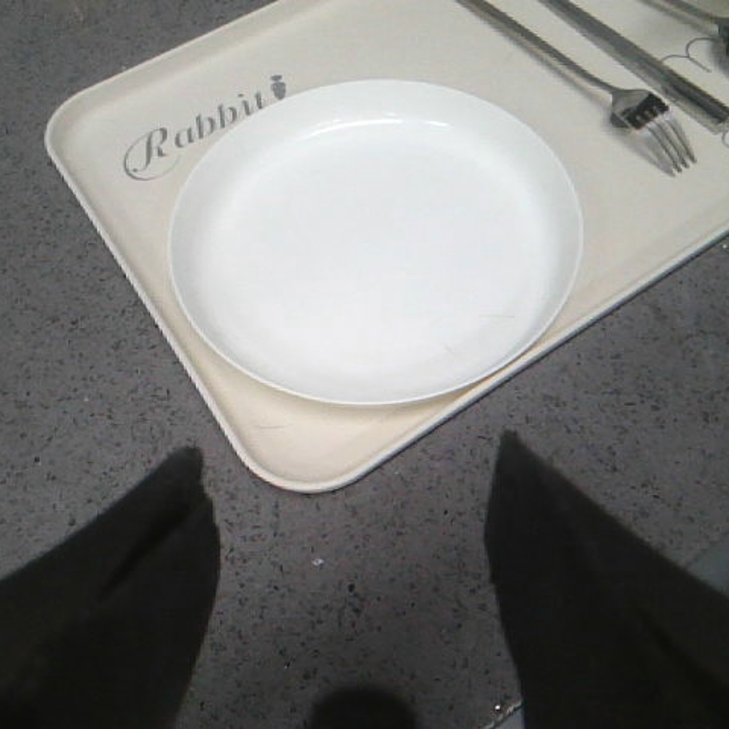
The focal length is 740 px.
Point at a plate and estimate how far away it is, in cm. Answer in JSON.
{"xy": [375, 242], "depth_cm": 35.1}
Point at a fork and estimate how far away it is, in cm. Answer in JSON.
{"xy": [638, 110], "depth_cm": 36.7}
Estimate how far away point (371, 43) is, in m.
0.430
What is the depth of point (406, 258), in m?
0.344
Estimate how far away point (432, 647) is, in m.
0.260
